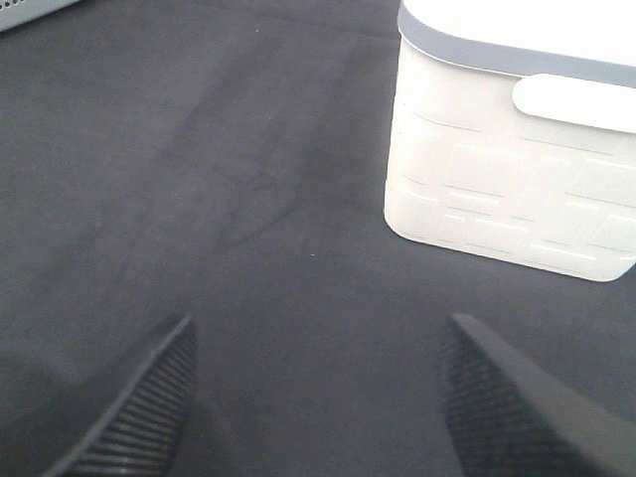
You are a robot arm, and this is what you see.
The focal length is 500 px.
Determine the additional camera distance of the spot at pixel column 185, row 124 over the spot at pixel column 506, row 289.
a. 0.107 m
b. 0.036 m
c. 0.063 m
a
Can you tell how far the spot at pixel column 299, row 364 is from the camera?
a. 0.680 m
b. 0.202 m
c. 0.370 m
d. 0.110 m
c
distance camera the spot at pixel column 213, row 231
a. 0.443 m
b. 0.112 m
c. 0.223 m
a
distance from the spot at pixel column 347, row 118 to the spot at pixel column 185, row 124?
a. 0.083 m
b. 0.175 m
b
